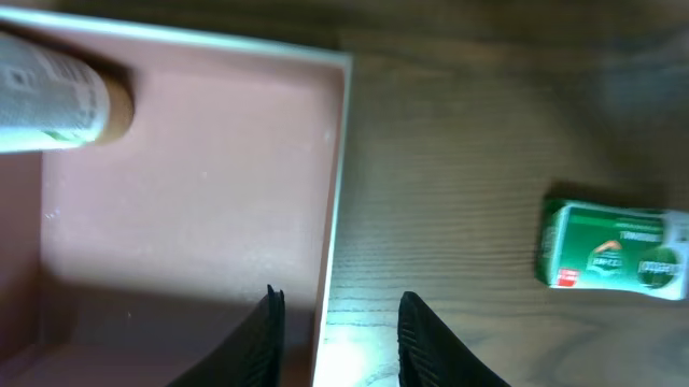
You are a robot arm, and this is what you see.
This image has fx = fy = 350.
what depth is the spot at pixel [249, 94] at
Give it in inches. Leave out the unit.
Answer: 8.7
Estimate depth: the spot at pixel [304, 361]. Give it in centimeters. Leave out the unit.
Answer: 24.2
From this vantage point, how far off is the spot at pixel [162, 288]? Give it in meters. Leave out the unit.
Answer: 0.236
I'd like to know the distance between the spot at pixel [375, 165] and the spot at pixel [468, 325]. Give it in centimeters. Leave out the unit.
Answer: 13.3
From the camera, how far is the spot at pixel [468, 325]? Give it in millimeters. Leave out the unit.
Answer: 247
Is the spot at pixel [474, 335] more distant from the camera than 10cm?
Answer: yes
